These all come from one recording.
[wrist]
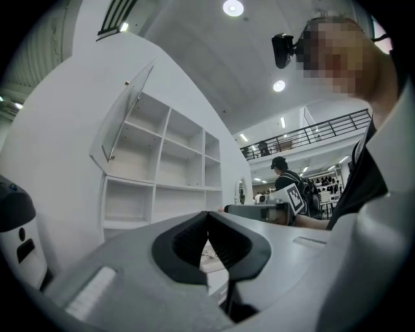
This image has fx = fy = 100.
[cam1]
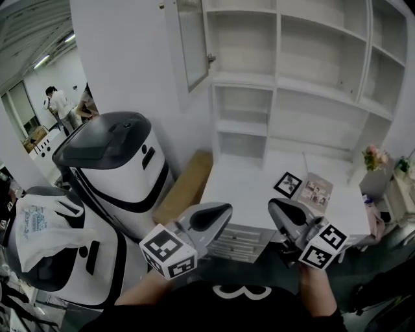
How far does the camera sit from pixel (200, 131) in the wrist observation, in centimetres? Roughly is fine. Around 104 cm
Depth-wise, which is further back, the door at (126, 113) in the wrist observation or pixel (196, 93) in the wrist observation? Pixel (196, 93) in the wrist observation
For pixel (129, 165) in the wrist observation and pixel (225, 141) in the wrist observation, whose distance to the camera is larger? Pixel (225, 141) in the wrist observation
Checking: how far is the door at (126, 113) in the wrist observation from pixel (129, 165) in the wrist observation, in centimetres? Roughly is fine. Around 40 cm
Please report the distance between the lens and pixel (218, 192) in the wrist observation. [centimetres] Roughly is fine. Around 106 cm
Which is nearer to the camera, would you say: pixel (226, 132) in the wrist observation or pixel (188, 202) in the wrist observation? Pixel (188, 202) in the wrist observation
